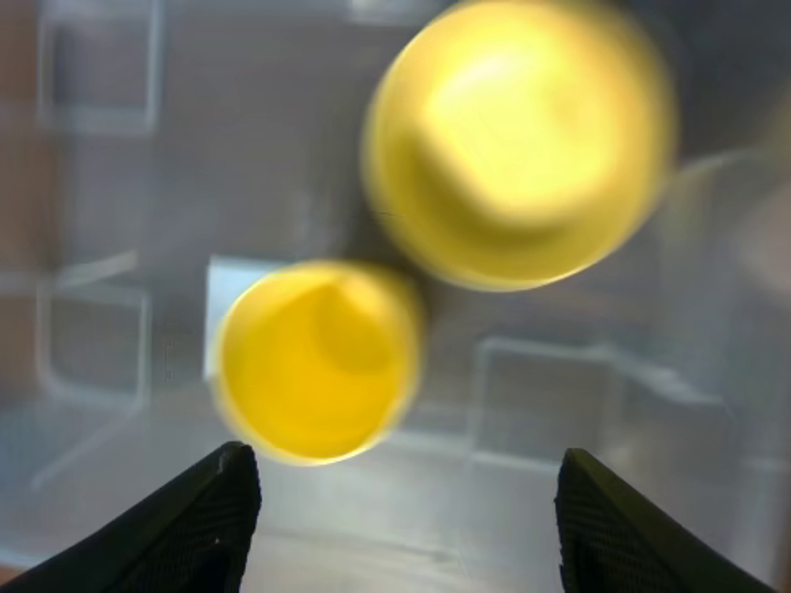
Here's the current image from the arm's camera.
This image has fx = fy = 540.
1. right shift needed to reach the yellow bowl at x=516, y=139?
Yes.
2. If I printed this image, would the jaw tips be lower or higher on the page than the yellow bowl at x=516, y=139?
Lower.
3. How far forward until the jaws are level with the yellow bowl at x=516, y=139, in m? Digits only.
0.194
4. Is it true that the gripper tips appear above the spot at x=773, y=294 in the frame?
No.
